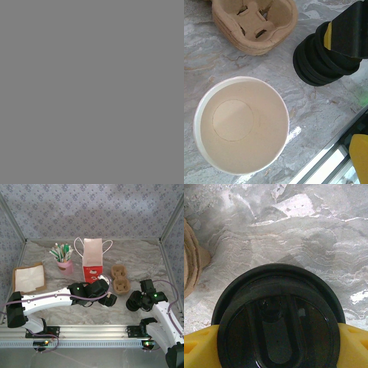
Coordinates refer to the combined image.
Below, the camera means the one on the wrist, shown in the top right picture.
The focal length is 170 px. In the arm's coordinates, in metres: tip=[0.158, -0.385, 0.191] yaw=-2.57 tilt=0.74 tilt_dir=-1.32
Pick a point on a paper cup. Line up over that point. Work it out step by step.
Paper cup: at (241, 123)
Spot straight below the gripper: (233, 130)
Offset right in the image ~ 0.011 m
Offset up in the image ~ 0.011 m
Image right, in the arm's axes = (cos(yaw), sin(yaw)) = (cos(-2.57), sin(-2.57)) = (-0.841, -0.541)
Image up, in the arm's axes = (-sin(yaw), cos(yaw)) = (0.541, -0.841)
Move = offset right * image right + offset up * image up = 0.011 * (-0.841, -0.541) + 0.011 * (0.541, -0.841) = (-0.003, -0.015) m
Goal = tip + move = (0.158, -0.385) + (-0.003, -0.015) = (0.155, -0.400) m
Distance to move = sqrt((-0.003)**2 + (-0.015)**2) = 0.015 m
Lined up before the move (within 0.02 m)? 0.015 < 0.02, so yes
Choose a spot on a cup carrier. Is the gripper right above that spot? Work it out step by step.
Cup carrier: at (251, 14)
Spot straight below the gripper: (233, 130)
Offset right in the image ~ 0.018 m
Offset up in the image ~ 0.178 m
Image right, in the arm's axes = (cos(yaw), sin(yaw)) = (cos(-2.57), sin(-2.57)) = (-0.841, -0.541)
Image up, in the arm's axes = (-sin(yaw), cos(yaw)) = (0.541, -0.841)
Move = offset right * image right + offset up * image up = 0.018 * (-0.841, -0.541) + 0.178 * (0.541, -0.841) = (0.081, -0.159) m
Goal = tip + move = (0.158, -0.385) + (0.081, -0.159) = (0.239, -0.544) m
Distance to move = sqrt(0.081**2 + (-0.159)**2) = 0.178 m
Lined up (within 0.02 m)? 0.178 >= 0.02, so no
